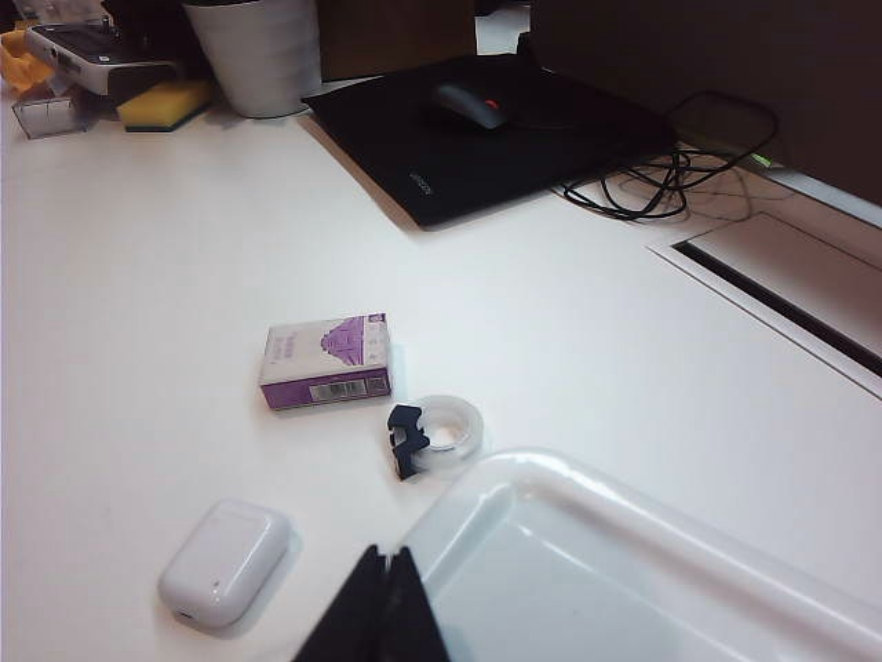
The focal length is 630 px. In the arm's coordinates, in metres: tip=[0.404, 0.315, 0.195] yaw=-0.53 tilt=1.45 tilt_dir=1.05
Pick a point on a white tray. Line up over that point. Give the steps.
White tray: at (619, 579)
Where the gripper would land: below the image
Error right in the image ~ 0.071 m
Error up in the image ~ 0.094 m
Image right, in the arm's axes = (cos(yaw), sin(yaw)) = (cos(-0.53), sin(-0.53)) = (0.863, -0.506)
Image up, in the arm's axes = (-sin(yaw), cos(yaw)) = (0.506, 0.863)
Move = error right * image right + error up * image up = 0.071 * (0.863, -0.506) + 0.094 * (0.506, 0.863) = (0.109, 0.045) m
Goal = tip + move = (0.404, 0.315) + (0.109, 0.045) = (0.513, 0.360) m
Length of the move = sqrt(0.109**2 + 0.045**2) = 0.118 m
Lined up before the move (within 0.02 m)? 0.118 >= 0.02, so no
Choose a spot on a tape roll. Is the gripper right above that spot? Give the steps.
Tape roll: at (438, 428)
Where the gripper would land: below the image
Error right in the image ~ -0.009 m
Error up in the image ~ 0.181 m
Image right, in the arm's axes = (cos(yaw), sin(yaw)) = (cos(-0.53), sin(-0.53)) = (0.863, -0.506)
Image up, in the arm's axes = (-sin(yaw), cos(yaw)) = (0.506, 0.863)
Move = error right * image right + error up * image up = -0.009 * (0.863, -0.506) + 0.181 * (0.506, 0.863) = (0.084, 0.161) m
Goal = tip + move = (0.404, 0.315) + (0.084, 0.161) = (0.488, 0.476) m
Length of the move = sqrt(0.084**2 + 0.161**2) = 0.182 m
Lined up (within 0.02 m)? 0.182 >= 0.02, so no
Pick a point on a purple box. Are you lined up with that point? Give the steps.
Purple box: at (325, 362)
Where the gripper would land: below the image
Error right in the image ~ -0.075 m
Error up in the image ~ 0.219 m
Image right, in the arm's axes = (cos(yaw), sin(yaw)) = (cos(-0.53), sin(-0.53)) = (0.863, -0.506)
Image up, in the arm's axes = (-sin(yaw), cos(yaw)) = (0.506, 0.863)
Move = error right * image right + error up * image up = -0.075 * (0.863, -0.506) + 0.219 * (0.506, 0.863) = (0.046, 0.227) m
Goal = tip + move = (0.404, 0.315) + (0.046, 0.227) = (0.450, 0.542) m
Length of the move = sqrt(0.046**2 + 0.227**2) = 0.232 m
Lined up (within 0.02 m)? 0.232 >= 0.02, so no
